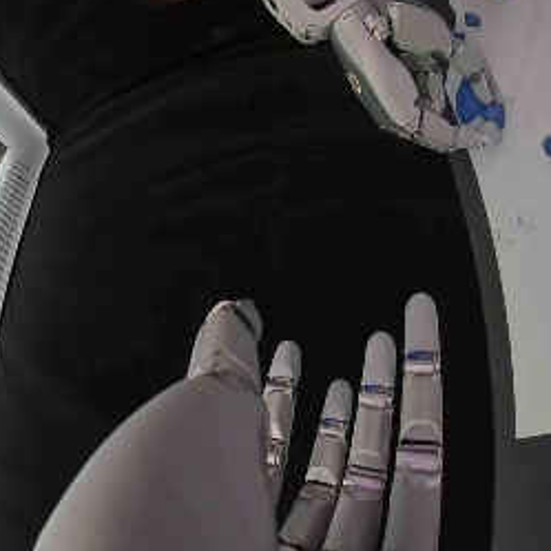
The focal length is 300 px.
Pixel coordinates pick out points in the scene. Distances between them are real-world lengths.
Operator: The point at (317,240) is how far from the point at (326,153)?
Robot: 21.0 centimeters
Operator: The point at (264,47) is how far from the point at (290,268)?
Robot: 75.0 centimeters
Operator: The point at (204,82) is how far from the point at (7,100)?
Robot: 104.6 centimeters
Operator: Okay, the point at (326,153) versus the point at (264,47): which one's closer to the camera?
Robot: the point at (326,153)
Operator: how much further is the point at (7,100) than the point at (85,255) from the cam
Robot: 20.7 centimeters
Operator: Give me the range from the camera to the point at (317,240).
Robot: 68.8 centimeters
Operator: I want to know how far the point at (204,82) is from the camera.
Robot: 104.1 centimeters
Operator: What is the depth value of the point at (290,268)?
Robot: 67.6 centimeters
